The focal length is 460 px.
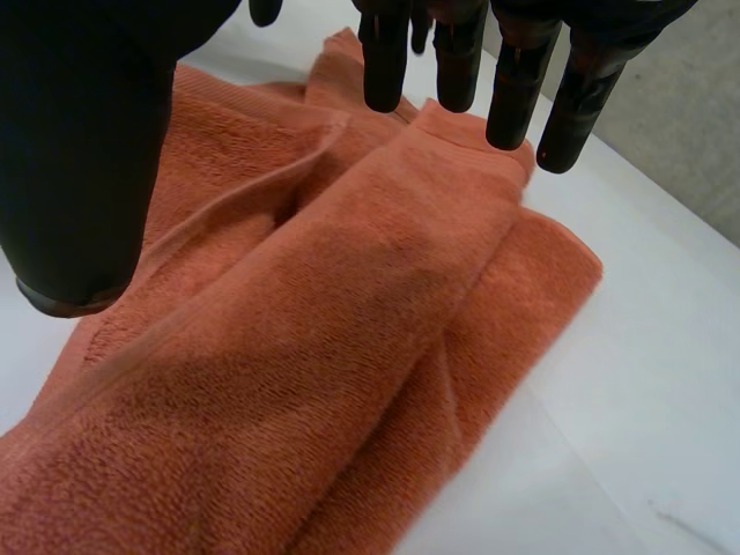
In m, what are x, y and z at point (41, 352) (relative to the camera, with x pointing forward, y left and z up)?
(0.189, 0.136, -0.033)

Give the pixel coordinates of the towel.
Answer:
[347,347]

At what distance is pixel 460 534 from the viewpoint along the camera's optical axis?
0.18m

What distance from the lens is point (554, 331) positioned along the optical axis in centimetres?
27.7

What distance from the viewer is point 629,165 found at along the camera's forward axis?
0.69m

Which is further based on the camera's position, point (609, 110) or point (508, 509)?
point (609, 110)

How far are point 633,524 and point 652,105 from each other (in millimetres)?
665

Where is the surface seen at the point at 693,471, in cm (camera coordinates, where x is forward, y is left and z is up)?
(25.0, -18.1, -10.9)

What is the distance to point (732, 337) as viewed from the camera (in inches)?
15.34

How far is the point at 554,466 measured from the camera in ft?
0.71

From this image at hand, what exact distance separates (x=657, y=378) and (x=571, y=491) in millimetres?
137

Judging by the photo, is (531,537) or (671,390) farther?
(671,390)

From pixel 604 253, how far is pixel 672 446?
19.2 cm

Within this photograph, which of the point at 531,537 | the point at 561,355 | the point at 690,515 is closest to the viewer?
the point at 531,537

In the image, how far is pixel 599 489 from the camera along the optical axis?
21.7 cm

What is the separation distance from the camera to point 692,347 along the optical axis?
0.35 metres

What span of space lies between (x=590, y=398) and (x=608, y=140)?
0.61 m

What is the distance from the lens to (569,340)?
0.29 meters
